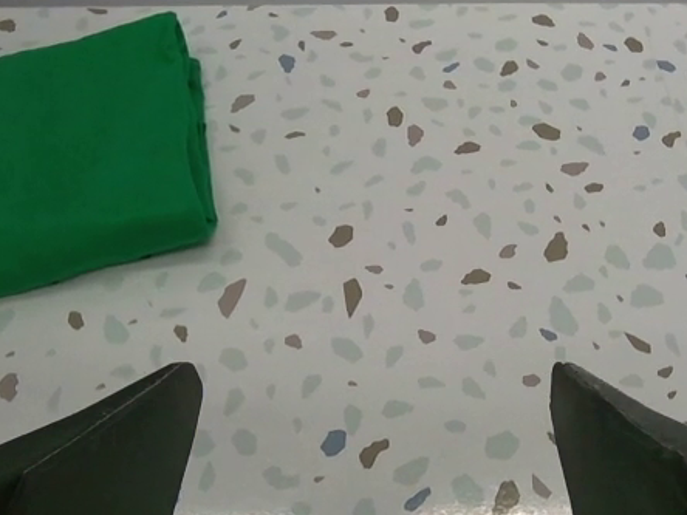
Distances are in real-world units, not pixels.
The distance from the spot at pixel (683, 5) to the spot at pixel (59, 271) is twenty-one inches.
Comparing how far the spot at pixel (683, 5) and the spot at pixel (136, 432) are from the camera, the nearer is the spot at pixel (136, 432).
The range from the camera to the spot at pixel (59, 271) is fifteen inches.
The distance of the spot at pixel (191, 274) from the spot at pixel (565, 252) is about nine inches.
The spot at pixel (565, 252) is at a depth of fifteen inches.
